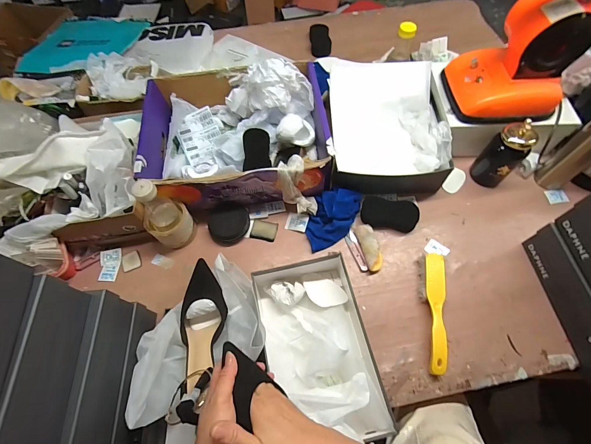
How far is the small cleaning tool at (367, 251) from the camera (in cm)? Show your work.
Edges: (361, 224), (379, 271)
Real size across the view ≈ 11.0 cm
Size in pixels = √((379 - 361)² + (271 - 224)²) = 50 px
Focal length ≈ 300 px
Distance = focal length · real size / size in pixels = 300 · 11.0 / 50 = 66.0 cm
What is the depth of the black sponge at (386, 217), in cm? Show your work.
Edges: (360, 209), (419, 219)
Real size across the view ≈ 13.7 cm
Size in pixels = √((419 - 360)² + (219 - 209)²) = 60 px
Distance = focal length · real size / size in pixels = 300 · 13.7 / 60 = 68.5 cm
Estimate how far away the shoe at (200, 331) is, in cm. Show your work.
Edges: (204, 259), (175, 424)
Real size across the view ≈ 29.3 cm
Size in pixels = √((204 - 175)² + (424 - 259)²) = 168 px
Distance = focal length · real size / size in pixels = 300 · 29.3 / 168 = 52.3 cm
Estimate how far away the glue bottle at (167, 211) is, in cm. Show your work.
Edges: (131, 189), (195, 234)
Real size across the view ≈ 16.0 cm
Size in pixels = √((195 - 131)² + (234 - 189)²) = 78 px
Distance = focal length · real size / size in pixels = 300 · 16.0 / 78 = 61.5 cm
